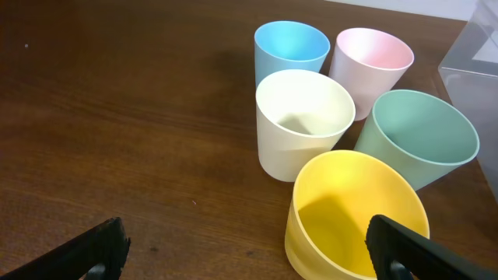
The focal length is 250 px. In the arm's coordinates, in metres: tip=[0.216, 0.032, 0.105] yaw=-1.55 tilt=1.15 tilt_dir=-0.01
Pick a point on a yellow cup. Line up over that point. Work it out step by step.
Yellow cup: pixel (350, 187)
Going straight down, the gripper lands: below the image
Gap right in the image ≈ 0.078 m
Gap up in the image ≈ 0.056 m
Image right, in the arm's axes = (cos(yaw), sin(yaw)) = (cos(-1.55), sin(-1.55)) = (0.021, -1.000)
Image up, in the arm's axes = (-sin(yaw), cos(yaw)) = (1.000, 0.021)
Move = gap right × image right + gap up × image up = 0.078 × (0.021, -1.000) + 0.056 × (1.000, 0.021) = (0.058, -0.077) m
Goal = tip + move = (0.216, 0.032) + (0.058, -0.077) = (0.274, -0.045) m
Length of the move = √(0.058² + (-0.077)²) = 0.096 m
Lined up to begin with (within 0.02 m)? 0.096 ≥ 0.02, so no
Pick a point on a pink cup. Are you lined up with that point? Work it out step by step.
Pink cup: pixel (374, 57)
Going straight down, the gripper lands: below the image
Gap right in the image ≈ 0.145 m
Gap up in the image ≈ 0.222 m
Image right, in the arm's axes = (cos(yaw), sin(yaw)) = (cos(-1.55), sin(-1.55)) = (0.021, -1.000)
Image up, in the arm's axes = (-sin(yaw), cos(yaw)) = (1.000, 0.021)
Move = gap right × image right + gap up × image up = 0.145 × (0.021, -1.000) + 0.222 × (1.000, 0.021) = (0.225, -0.140) m
Goal = tip + move = (0.216, 0.032) + (0.225, -0.140) = (0.441, -0.108) m
Length of the move = √(0.225² + (-0.140)²) = 0.265 m
Lined up (within 0.02 m)? 0.265 ≥ 0.02, so no
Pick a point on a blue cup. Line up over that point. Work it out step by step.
Blue cup: pixel (291, 43)
Going straight down, the gripper lands: below the image
Gap right in the image ≈ 0.050 m
Gap up in the image ≈ 0.232 m
Image right, in the arm's axes = (cos(yaw), sin(yaw)) = (cos(-1.55), sin(-1.55)) = (0.021, -1.000)
Image up, in the arm's axes = (-sin(yaw), cos(yaw)) = (1.000, 0.021)
Move = gap right × image right + gap up × image up = 0.050 × (0.021, -1.000) + 0.232 × (1.000, 0.021) = (0.233, -0.045) m
Goal = tip + move = (0.216, 0.032) + (0.233, -0.045) = (0.449, -0.013) m
Length of the move = √(0.233² + (-0.045)²) = 0.237 m
Lined up to begin with (within 0.02 m)? 0.237 ≥ 0.02, so no
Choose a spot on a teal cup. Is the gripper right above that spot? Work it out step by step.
Teal cup: pixel (419, 135)
Going straight down, the gripper lands: below the image
Gap right in the image ≈ 0.160 m
Gap up in the image ≈ 0.118 m
Image right, in the arm's axes = (cos(yaw), sin(yaw)) = (cos(-1.55), sin(-1.55)) = (0.021, -1.000)
Image up, in the arm's axes = (-sin(yaw), cos(yaw)) = (1.000, 0.021)
Move = gap right × image right + gap up × image up = 0.160 × (0.021, -1.000) + 0.118 × (1.000, 0.021) = (0.121, -0.158) m
Goal = tip + move = (0.216, 0.032) + (0.121, -0.158) = (0.337, -0.126) m
Length of the move = √(0.121² + (-0.158)²) = 0.199 m
Lined up (within 0.02 m)? 0.199 ≥ 0.02, so no
